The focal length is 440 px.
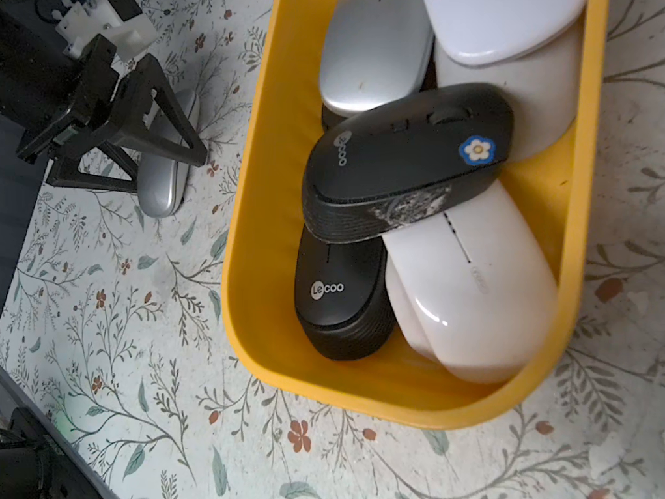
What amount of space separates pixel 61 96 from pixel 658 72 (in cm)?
33.8

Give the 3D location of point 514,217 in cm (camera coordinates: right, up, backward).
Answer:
(7.4, 1.2, -17.9)

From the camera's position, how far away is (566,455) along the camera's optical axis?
175 mm

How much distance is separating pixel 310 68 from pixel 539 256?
0.541 ft

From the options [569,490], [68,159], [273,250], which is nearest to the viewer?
[569,490]

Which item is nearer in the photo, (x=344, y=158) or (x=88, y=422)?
(x=344, y=158)

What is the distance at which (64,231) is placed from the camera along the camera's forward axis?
523 millimetres

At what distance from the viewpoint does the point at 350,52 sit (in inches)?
8.94

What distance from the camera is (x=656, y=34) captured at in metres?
0.196

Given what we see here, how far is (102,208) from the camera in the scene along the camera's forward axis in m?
0.476

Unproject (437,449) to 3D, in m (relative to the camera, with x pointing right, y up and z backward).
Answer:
(0.051, -0.091, -0.207)

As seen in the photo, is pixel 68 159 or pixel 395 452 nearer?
pixel 395 452

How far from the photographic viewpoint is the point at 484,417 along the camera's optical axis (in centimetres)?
13.7

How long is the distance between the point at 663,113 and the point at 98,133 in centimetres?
31.3

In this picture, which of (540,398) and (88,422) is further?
(88,422)

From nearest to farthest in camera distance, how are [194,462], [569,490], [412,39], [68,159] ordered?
1. [569,490]
2. [412,39]
3. [194,462]
4. [68,159]

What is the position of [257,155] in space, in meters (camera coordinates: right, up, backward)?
(-0.040, 0.046, -0.236)

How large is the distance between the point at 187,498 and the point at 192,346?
0.100 meters

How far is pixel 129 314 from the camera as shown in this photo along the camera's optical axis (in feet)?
1.305

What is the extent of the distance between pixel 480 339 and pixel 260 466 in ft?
0.569

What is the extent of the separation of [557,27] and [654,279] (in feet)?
0.325

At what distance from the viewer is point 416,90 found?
210 millimetres

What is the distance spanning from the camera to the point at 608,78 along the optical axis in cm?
20.3
